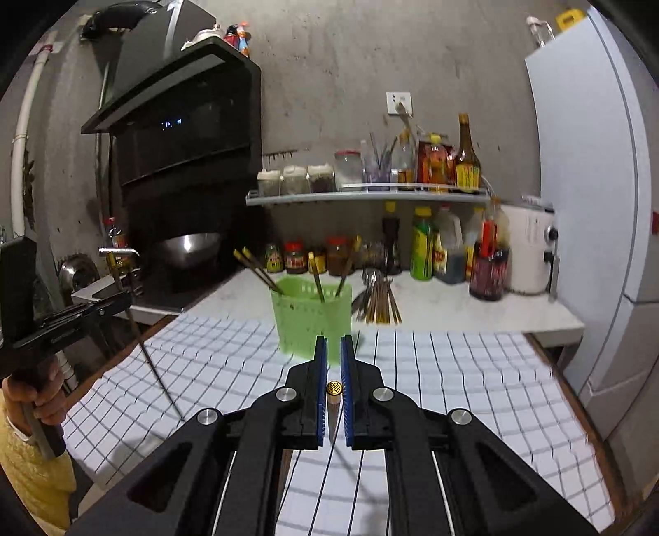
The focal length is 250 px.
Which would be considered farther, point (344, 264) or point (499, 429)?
point (344, 264)

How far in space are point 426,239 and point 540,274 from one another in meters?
0.405

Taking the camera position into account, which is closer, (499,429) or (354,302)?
(499,429)

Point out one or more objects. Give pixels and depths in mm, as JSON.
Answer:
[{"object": "green holder", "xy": [311, 318], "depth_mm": 428}, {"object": "shelf", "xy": [371, 196], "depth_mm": 716}]

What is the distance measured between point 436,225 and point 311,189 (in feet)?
1.400

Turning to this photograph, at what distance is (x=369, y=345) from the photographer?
500mm

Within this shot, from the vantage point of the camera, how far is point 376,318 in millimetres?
600

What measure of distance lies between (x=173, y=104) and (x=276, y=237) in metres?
0.797

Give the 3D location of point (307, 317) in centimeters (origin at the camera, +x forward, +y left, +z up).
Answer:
(43.1, 4.3, -6.0)

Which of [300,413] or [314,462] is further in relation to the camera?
[314,462]

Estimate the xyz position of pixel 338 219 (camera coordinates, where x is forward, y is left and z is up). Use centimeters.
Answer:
(89.2, -2.1, 22.1)

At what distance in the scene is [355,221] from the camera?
88.2cm

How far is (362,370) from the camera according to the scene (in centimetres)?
9.3

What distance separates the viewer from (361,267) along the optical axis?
91.7 centimetres

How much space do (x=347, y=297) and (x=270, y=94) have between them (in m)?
0.848

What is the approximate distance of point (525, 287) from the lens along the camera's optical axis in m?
0.636

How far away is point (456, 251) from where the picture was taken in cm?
74.2

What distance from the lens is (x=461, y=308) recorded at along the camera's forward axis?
0.621 metres
